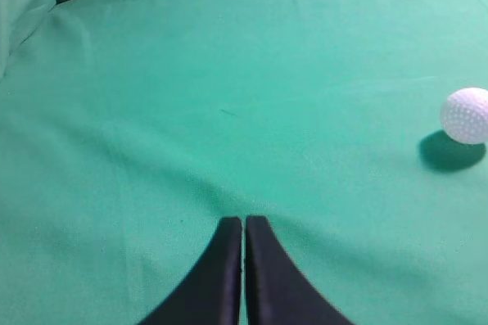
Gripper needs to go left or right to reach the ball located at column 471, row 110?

Right.

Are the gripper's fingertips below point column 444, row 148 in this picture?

Yes.

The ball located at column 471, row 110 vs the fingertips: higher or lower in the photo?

Higher.

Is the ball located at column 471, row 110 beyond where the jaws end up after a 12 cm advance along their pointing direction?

Yes.

